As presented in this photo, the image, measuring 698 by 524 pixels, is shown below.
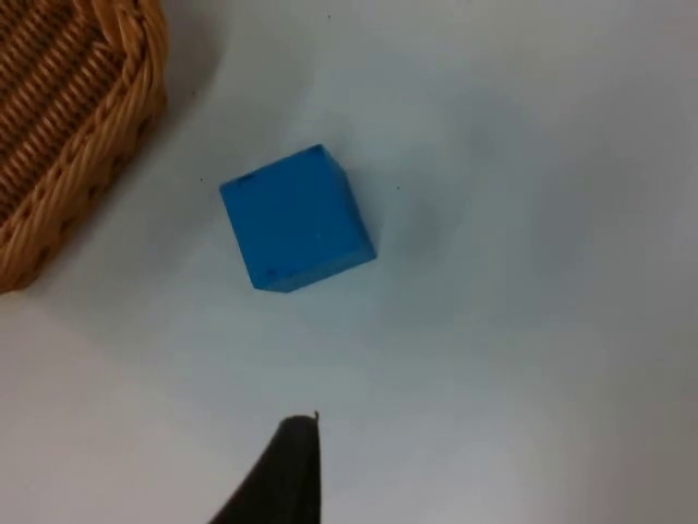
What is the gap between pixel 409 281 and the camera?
32.0 centimetres

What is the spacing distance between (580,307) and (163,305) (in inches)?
8.07

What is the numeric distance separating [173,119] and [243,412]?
157mm

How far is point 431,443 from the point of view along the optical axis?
1.021 ft

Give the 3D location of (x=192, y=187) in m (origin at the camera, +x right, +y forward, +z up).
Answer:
(-0.081, 0.346, 0.049)

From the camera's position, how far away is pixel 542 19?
0.32 meters

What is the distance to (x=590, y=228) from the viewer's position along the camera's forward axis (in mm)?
306

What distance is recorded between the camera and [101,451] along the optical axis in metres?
0.34

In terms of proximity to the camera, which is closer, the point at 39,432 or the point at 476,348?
the point at 476,348

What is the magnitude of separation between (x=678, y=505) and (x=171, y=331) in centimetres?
24.9

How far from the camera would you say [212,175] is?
34.5 cm

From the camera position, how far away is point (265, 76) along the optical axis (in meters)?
0.34

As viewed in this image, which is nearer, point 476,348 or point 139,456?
point 476,348

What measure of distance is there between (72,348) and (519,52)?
0.27 metres

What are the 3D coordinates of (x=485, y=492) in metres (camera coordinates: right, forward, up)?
(0.063, 0.304, -0.097)

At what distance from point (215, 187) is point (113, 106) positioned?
7.1 centimetres

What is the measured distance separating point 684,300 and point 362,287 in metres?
0.14

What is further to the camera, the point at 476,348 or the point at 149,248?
the point at 149,248

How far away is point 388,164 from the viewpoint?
0.33 meters

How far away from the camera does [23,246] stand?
0.29m

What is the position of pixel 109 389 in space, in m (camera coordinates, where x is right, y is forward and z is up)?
(-0.123, 0.345, -0.056)
